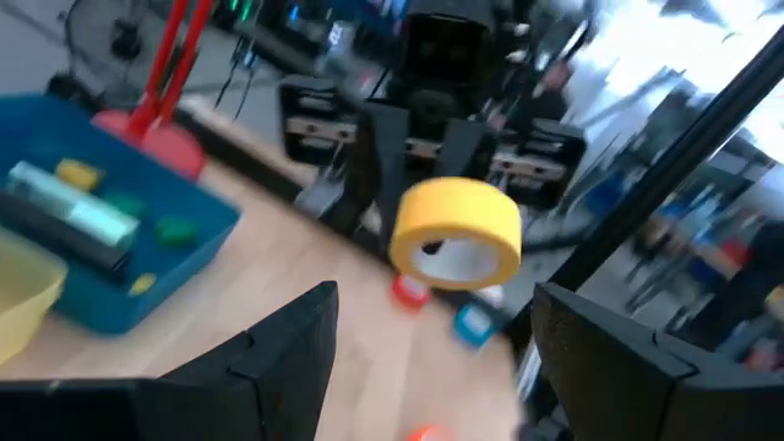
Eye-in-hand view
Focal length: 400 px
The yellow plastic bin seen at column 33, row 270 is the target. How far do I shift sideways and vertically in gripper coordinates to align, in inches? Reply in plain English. To line the gripper up with the yellow plastic bin seen at column 33, row 270 in its own frame, it should move 10.7in to the left and 2.8in down.
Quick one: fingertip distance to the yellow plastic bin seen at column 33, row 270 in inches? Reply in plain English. Straight-line range from the fingertips to the yellow plastic bin: 12.7in.
